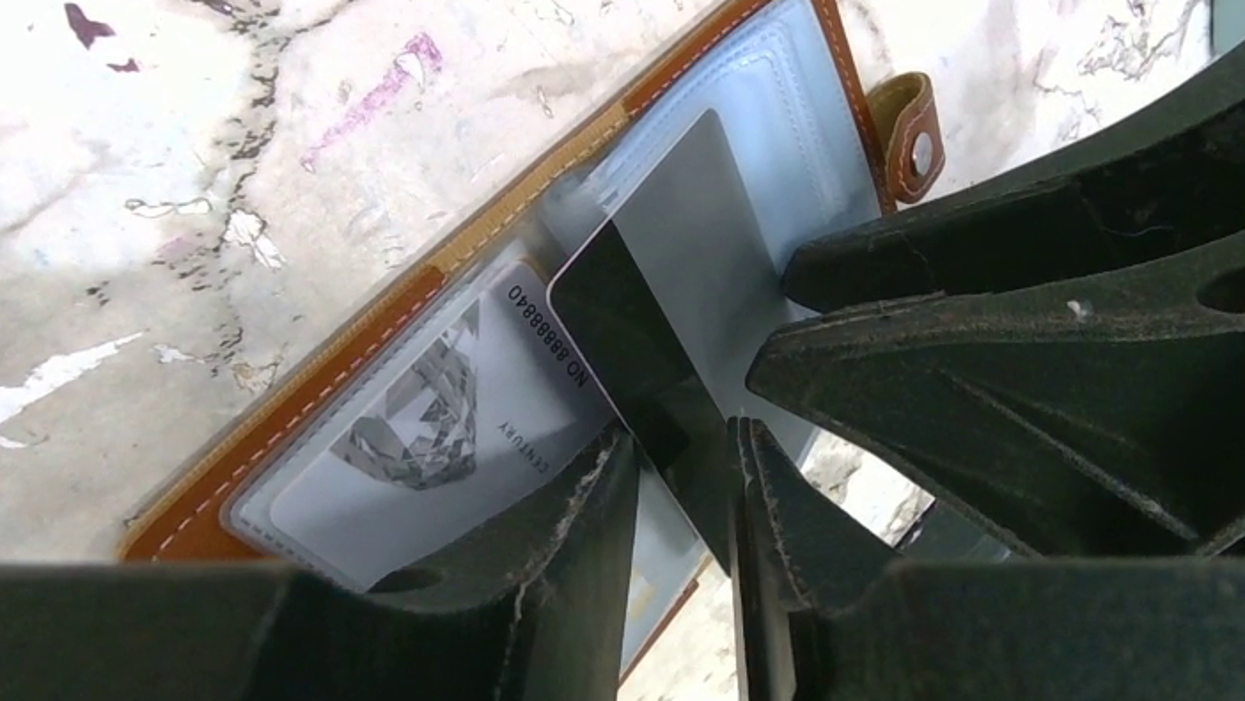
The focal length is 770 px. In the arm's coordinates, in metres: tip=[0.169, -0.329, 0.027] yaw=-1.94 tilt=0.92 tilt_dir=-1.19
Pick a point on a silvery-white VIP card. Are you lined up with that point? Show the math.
Silvery-white VIP card: pixel (461, 430)
Where the gripper would land, going straight down: (665, 425)
Offset right in the picture ≈ -0.040 m
Offset up in the picture ≈ 0.010 m
Picture right, in the arm's axes = (cos(yaw), sin(yaw)) = (cos(-1.94), sin(-1.94)) = (-0.361, -0.933)
Picture up, in the arm's axes = (-sin(yaw), cos(yaw)) = (0.933, -0.361)
Move = offset right * picture right + offset up * picture up = -0.040 * (-0.361, -0.933) + 0.010 * (0.933, -0.361) = (0.024, 0.034) m
Goal = tip + move = (0.169, -0.329) + (0.024, 0.034) = (0.193, -0.295) m
Distance to move = sqrt(0.024^2 + 0.034^2) = 0.042 m
Lined up (within 0.02 m)? 0.042 >= 0.02, so no
